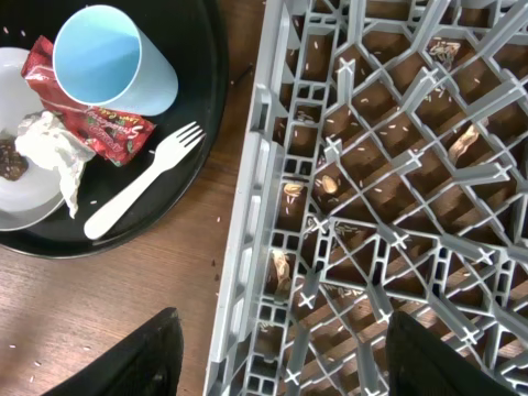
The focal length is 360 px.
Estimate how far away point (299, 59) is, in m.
0.322
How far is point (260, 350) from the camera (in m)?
0.328
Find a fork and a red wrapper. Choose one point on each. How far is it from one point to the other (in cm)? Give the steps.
Fork: at (183, 141), depth ~ 34.4 cm
Red wrapper: at (113, 132), depth ~ 34.6 cm
Difference in the image plane ~ 6.9 cm
Depth difference = 34.6 - 34.4 = 0.2 cm
Distance = sqrt(difference in the image plane**2 + depth difference**2) = sqrt(6.9**2 + 0.2**2) = 6.9 cm
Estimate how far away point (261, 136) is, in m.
0.243
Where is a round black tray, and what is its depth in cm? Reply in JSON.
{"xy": [179, 23], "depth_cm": 35.2}
